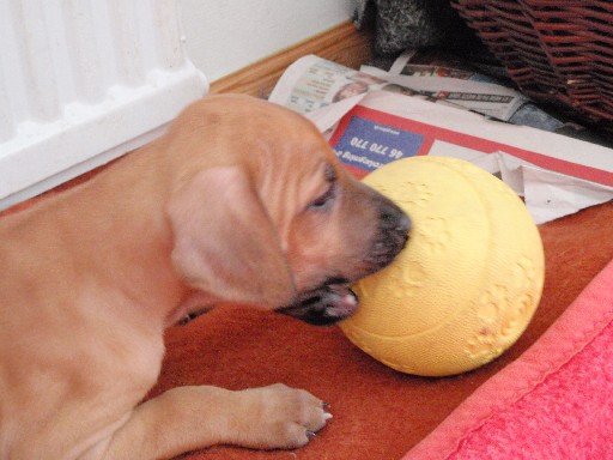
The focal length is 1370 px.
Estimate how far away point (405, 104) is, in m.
1.25
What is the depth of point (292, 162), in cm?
83.2
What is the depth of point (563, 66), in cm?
118.1
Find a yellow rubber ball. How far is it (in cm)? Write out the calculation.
Location: (450, 271)
Endpoints: (424, 374), (474, 165)
Span in pixels = √((474 − 424)² + (374 − 165)²) = 215 px
Real span ≈ 13.5 cm
Distance from the camera = focal length × real span ÷ span in pixels = 1370 × 13.5 ÷ 215 = 86.0 cm
